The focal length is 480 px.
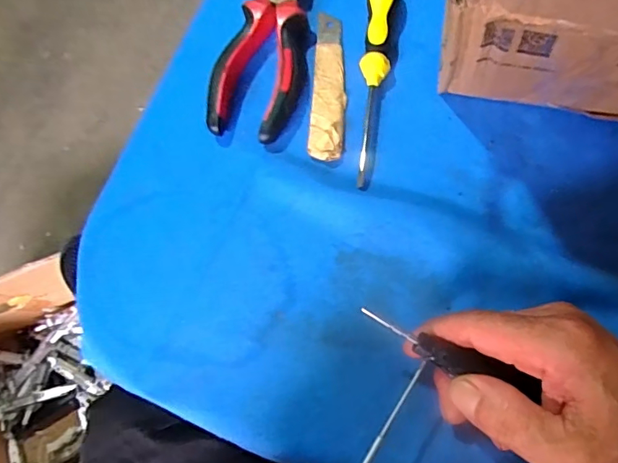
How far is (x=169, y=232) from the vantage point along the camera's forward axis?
1.098 ft

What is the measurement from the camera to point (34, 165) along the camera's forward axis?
3.757 ft

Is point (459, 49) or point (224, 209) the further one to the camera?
point (224, 209)

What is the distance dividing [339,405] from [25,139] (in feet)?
3.581

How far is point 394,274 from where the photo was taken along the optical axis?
29.8 cm

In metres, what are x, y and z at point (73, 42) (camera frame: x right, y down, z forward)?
(-0.510, -0.423, 1.225)

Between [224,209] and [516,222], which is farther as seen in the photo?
[224,209]

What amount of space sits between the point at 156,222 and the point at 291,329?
115mm

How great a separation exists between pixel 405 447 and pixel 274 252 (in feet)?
0.463

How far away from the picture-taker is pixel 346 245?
0.308 meters

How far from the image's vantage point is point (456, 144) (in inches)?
12.46

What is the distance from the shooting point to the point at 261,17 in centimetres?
35.1

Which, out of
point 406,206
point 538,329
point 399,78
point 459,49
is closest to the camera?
point 538,329

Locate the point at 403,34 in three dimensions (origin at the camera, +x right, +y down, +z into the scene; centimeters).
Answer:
(7.0, -14.4, 34.7)

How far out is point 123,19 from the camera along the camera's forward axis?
123.1 centimetres

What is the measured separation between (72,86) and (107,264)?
984 millimetres

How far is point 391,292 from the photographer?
29.6 cm

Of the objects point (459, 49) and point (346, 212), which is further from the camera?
point (346, 212)

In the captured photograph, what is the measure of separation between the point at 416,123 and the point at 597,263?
0.152 m

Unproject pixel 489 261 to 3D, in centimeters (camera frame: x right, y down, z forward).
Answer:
(11.3, 1.9, 28.4)

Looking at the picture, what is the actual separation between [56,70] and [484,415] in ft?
4.066

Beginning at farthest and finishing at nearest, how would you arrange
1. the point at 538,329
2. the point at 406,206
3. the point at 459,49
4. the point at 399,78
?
the point at 399,78 > the point at 406,206 > the point at 459,49 > the point at 538,329

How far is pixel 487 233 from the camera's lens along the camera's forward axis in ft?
0.949
